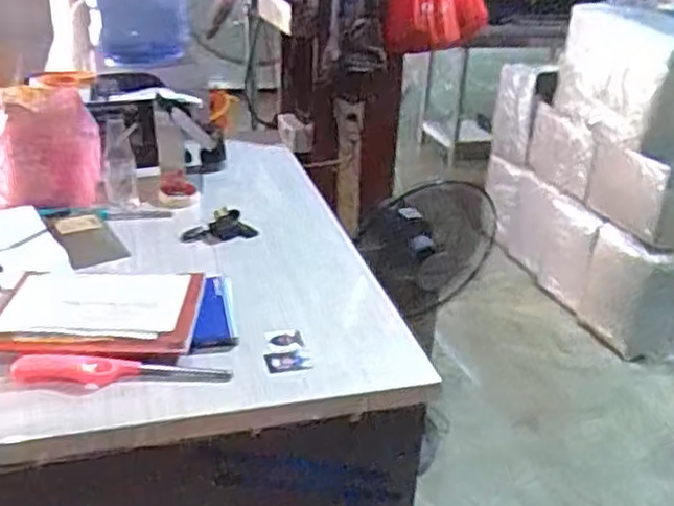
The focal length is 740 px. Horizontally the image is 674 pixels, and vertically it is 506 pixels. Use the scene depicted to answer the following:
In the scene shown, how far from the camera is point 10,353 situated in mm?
956

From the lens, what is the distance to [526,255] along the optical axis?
9.493 ft

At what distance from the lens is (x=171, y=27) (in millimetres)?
1785

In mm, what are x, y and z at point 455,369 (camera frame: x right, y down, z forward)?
(377, 372, 2347)

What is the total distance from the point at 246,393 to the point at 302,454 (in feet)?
0.426

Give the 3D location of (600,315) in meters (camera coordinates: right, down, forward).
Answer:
(0.892, 0.211, 2.478)

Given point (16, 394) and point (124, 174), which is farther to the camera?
point (124, 174)

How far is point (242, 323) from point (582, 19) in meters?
1.685

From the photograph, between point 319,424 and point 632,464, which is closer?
point 319,424

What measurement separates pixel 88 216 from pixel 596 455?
1504 millimetres

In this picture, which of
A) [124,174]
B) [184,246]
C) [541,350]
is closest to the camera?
[184,246]

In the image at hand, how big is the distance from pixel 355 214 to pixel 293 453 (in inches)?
42.42

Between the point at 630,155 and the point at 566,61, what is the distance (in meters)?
0.388

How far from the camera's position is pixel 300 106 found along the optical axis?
2003mm

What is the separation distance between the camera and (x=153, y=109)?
1.517m

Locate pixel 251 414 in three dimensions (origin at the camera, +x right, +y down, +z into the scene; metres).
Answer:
(-0.106, 0.200, 0.914)

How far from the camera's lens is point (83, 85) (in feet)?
5.087

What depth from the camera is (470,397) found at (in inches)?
88.28

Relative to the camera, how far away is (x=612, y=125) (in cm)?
232.1

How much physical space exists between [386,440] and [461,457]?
3.525 feet

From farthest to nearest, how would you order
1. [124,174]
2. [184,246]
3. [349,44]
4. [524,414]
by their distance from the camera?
[524,414]
[349,44]
[124,174]
[184,246]

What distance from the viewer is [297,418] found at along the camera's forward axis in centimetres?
93.9

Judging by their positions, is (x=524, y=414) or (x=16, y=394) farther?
(x=524, y=414)
